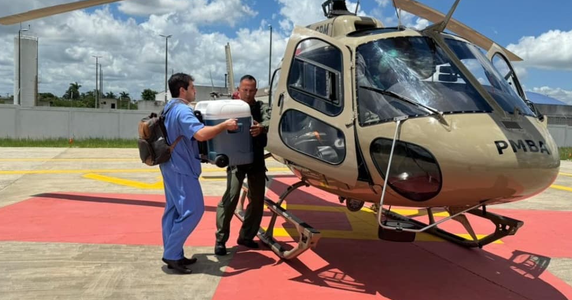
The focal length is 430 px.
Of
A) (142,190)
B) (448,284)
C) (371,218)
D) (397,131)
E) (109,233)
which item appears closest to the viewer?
(397,131)

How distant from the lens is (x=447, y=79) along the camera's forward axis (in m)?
3.64

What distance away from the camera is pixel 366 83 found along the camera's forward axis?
12.4 feet

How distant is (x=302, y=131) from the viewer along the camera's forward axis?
4.24 m

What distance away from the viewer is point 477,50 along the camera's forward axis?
424 cm

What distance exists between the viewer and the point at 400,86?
3.61 meters

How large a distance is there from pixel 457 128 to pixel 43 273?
398 cm

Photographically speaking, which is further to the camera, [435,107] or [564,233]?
[564,233]

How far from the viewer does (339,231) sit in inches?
242

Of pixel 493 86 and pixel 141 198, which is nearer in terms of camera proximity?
pixel 493 86

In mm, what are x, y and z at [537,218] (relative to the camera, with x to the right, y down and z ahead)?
(4316, 1183, 7324)

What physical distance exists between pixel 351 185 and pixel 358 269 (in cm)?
129

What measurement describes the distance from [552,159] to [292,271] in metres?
2.61

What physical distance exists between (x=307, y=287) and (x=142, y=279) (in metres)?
1.56

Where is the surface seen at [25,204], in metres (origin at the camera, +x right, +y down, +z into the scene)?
(-4.34, 0.90, 7.40)

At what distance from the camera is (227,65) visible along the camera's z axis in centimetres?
1091

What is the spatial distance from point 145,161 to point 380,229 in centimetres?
235

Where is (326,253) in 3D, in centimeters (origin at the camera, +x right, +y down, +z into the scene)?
(49, 122, 513)

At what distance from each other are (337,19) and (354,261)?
2.72 metres

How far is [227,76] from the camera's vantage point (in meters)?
11.0

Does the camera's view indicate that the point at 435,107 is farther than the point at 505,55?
No

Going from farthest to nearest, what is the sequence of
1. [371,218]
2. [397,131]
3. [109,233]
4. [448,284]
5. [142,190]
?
1. [142,190]
2. [371,218]
3. [109,233]
4. [448,284]
5. [397,131]

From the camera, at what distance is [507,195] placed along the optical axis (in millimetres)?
3277
